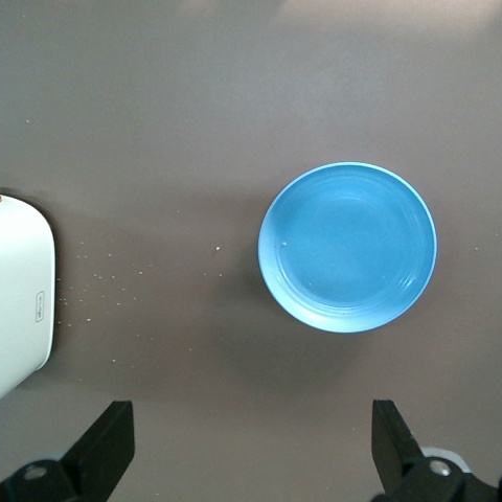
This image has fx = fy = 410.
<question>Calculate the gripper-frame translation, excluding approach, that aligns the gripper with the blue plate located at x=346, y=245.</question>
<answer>0.088m right / 0.047m up</answer>
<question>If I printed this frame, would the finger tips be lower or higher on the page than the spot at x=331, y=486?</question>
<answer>higher</answer>
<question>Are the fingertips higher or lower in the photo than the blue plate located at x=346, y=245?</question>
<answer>lower</answer>
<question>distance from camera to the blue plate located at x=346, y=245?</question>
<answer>0.473m</answer>
